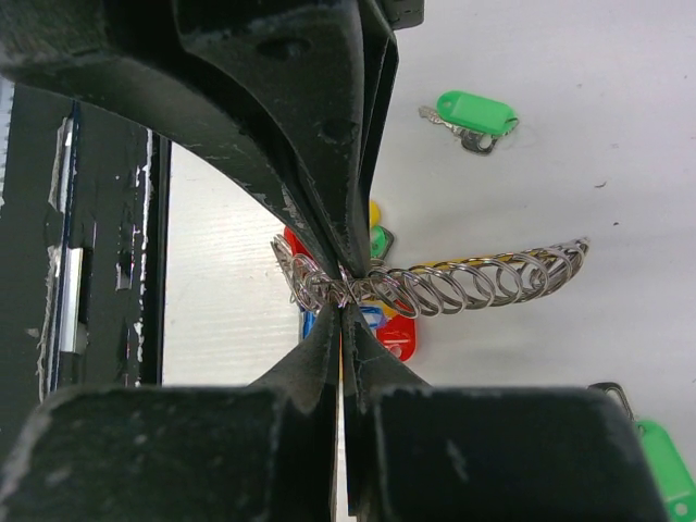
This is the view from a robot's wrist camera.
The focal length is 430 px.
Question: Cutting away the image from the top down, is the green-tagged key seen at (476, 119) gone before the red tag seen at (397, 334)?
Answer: yes

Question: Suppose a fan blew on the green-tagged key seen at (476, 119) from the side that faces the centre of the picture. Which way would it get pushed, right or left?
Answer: right

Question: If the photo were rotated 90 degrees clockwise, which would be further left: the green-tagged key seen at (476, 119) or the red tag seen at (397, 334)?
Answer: the red tag

